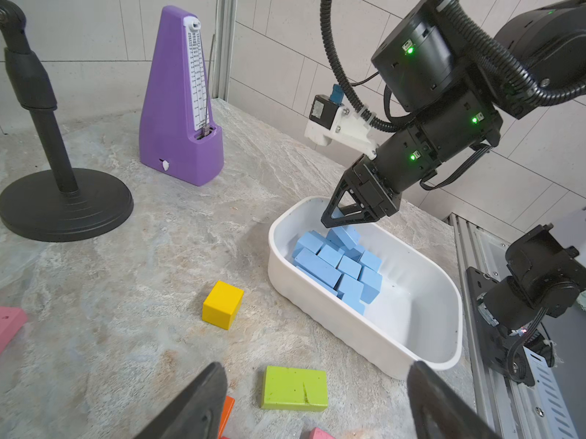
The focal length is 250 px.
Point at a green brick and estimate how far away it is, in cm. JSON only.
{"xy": [294, 387], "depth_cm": 22.2}
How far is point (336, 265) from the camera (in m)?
0.325
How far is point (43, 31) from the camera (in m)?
0.343
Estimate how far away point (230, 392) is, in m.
0.215
